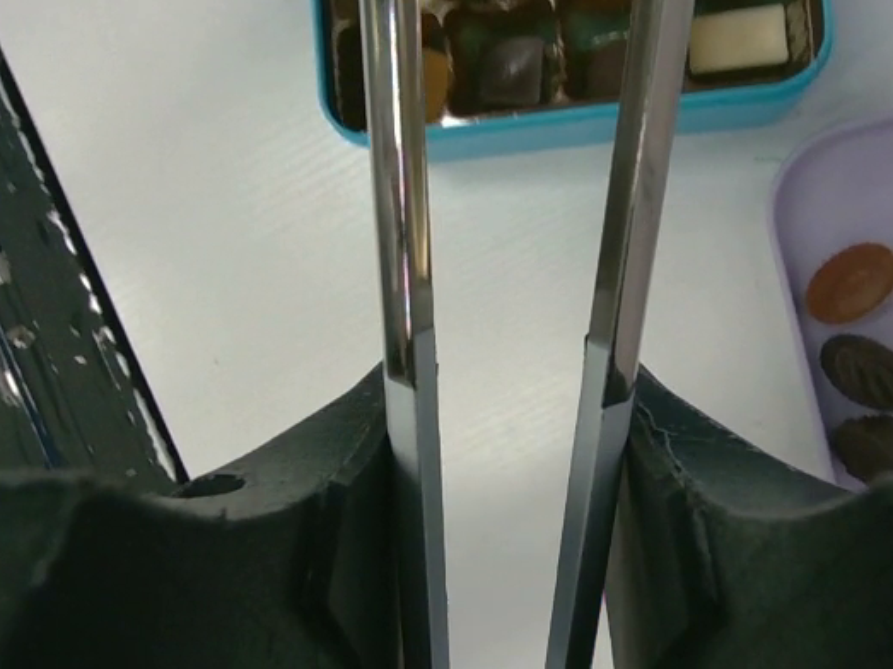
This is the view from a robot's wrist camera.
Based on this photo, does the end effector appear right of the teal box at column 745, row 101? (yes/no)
No.
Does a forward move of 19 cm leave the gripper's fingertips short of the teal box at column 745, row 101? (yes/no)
No.
